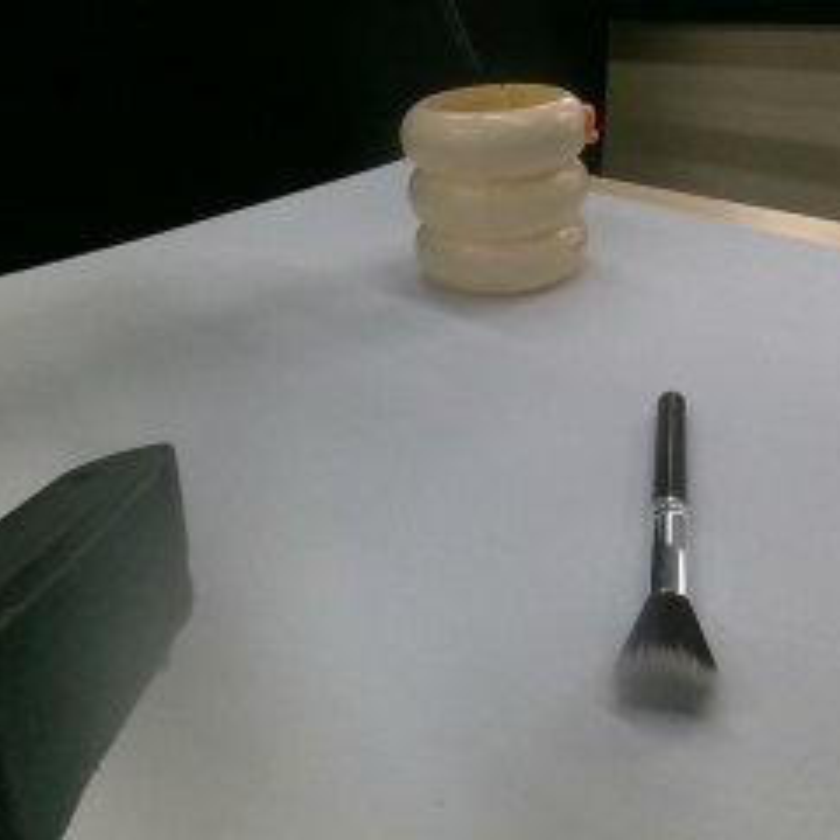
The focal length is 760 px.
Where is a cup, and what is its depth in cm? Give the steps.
Pixel: (498, 190)
Edge pixels: (411, 190), (586, 190)
Size in the image = 586 - 411 = 175 px
True size ≈ 9.6 cm
Depth = focal length × true size / size in the image = 760 × 9.6 / 175 = 41.7 cm
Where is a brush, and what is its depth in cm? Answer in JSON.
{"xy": [666, 526], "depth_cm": 24.3}
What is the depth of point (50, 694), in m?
0.06
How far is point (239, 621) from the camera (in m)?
0.24
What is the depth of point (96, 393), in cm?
36.8
